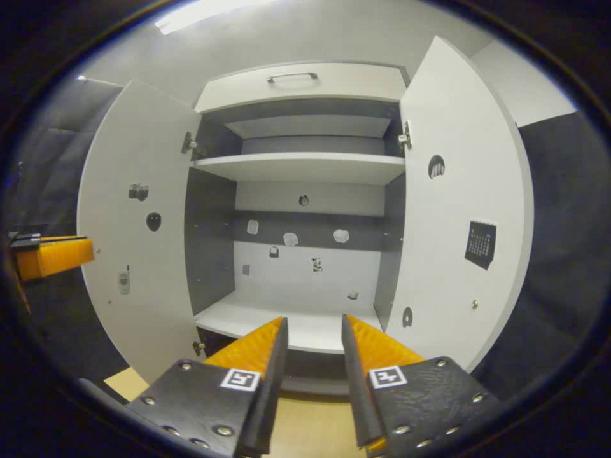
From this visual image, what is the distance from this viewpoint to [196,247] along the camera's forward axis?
17.33 inches

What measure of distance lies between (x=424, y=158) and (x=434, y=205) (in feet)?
0.287

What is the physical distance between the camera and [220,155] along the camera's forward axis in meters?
0.508

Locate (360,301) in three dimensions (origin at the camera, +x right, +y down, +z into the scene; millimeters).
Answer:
(166, 248, 564)

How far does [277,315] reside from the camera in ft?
1.601

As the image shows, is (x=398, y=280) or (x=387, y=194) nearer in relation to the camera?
(x=398, y=280)

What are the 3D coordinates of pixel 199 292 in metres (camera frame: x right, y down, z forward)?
(-0.268, 0.178, 0.440)

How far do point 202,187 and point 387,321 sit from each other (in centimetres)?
57.3

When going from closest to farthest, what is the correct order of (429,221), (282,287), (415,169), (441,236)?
(441,236) < (429,221) < (415,169) < (282,287)

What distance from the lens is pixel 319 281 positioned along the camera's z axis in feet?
1.886

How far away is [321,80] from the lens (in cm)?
33.3

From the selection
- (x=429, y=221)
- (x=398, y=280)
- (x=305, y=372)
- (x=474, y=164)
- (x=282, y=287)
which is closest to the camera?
(x=474, y=164)

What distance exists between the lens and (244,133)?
57.0 centimetres

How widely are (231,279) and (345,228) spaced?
0.388 meters

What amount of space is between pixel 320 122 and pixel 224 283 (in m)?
0.590

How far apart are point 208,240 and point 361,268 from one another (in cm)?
43.4

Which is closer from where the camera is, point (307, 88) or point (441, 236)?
point (441, 236)

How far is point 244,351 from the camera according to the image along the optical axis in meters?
0.089

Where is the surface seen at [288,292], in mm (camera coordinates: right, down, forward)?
(-52, 218, 584)

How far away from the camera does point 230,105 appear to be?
1.200 feet

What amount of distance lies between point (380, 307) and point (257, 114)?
651 millimetres

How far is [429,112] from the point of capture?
202mm

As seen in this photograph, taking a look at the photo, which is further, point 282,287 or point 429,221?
point 282,287
